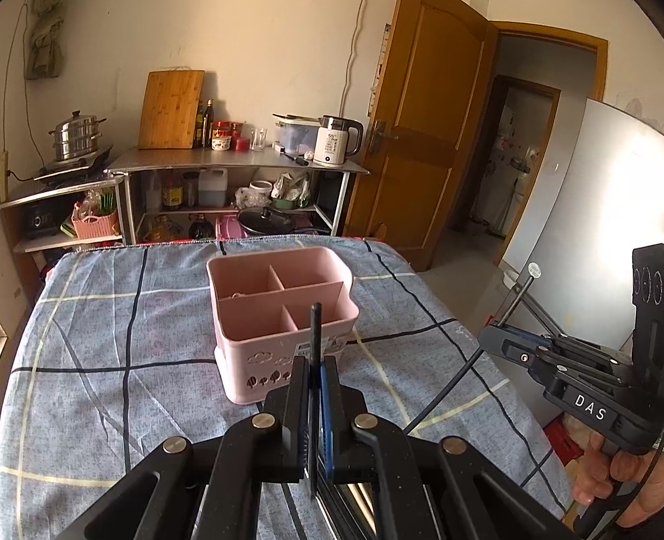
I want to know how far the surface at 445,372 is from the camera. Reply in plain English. The surface at 445,372 sits about 0.396 m away.
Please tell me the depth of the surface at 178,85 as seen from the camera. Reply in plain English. It's about 1.091 m away.
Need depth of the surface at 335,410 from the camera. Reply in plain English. The surface at 335,410 sits about 0.083 m away.
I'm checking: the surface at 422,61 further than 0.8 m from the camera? Yes.
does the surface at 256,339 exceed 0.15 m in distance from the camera Yes.
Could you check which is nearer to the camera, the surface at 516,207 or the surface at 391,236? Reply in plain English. The surface at 391,236 sits closer.
